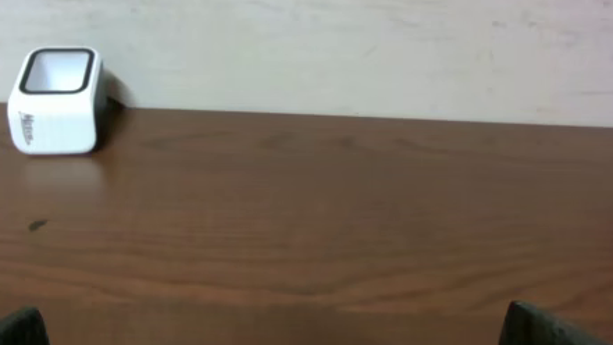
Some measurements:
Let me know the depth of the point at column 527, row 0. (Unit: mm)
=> It's roughly 561 millimeters from the lens.
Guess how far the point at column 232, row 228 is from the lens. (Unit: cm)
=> Roughly 39.0 centimeters.
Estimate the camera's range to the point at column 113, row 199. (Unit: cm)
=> Close to 41.1 centimeters.
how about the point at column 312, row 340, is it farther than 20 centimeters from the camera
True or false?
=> True.
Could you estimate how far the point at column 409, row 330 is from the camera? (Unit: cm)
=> Estimated at 31.1 centimeters.
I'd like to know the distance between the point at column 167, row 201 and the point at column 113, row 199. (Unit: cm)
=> Somewhere around 5.1 centimeters.
